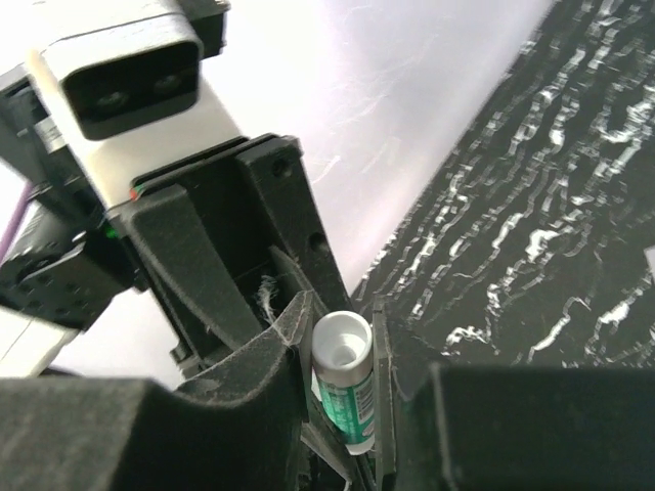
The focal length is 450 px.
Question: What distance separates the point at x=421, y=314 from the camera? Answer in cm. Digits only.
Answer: 60.3

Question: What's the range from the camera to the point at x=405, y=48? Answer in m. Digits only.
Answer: 0.651

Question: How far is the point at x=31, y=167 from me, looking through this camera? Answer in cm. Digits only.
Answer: 22.9

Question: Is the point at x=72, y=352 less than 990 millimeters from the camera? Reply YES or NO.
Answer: YES

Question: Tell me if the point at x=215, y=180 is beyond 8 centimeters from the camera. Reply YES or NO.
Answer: YES

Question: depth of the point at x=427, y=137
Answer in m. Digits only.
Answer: 0.725

